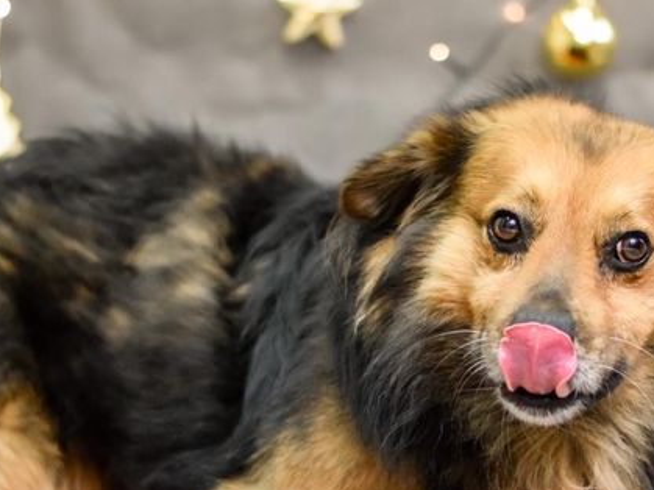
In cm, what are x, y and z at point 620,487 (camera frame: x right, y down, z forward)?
(33, 27, 186)

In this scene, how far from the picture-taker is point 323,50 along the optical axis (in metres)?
3.33

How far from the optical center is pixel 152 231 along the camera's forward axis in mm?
2229

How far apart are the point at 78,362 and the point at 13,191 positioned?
10.6 inches

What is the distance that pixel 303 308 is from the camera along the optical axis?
6.58 feet

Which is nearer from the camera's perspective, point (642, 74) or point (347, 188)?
point (347, 188)

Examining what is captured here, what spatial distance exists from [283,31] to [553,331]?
177cm

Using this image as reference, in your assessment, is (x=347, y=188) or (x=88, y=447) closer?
(x=347, y=188)

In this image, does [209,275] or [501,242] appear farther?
[209,275]

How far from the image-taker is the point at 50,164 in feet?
7.60

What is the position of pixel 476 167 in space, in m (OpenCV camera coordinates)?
(0.17, -0.09, 1.89)

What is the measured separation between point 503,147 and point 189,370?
51cm

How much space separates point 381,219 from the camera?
1.92 m

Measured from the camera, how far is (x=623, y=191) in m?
1.82

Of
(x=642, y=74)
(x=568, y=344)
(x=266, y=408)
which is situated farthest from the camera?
(x=642, y=74)

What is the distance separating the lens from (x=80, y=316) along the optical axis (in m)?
2.19

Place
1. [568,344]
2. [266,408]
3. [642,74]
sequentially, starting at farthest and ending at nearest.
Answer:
1. [642,74]
2. [266,408]
3. [568,344]

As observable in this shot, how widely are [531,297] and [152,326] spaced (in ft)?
2.03

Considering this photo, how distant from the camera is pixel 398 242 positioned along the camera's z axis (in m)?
1.88

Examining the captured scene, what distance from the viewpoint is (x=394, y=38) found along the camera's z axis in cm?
333

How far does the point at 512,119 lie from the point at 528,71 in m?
1.40

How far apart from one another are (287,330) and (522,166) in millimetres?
360

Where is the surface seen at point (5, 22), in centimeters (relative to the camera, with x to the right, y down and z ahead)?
(-61, -42, 331)
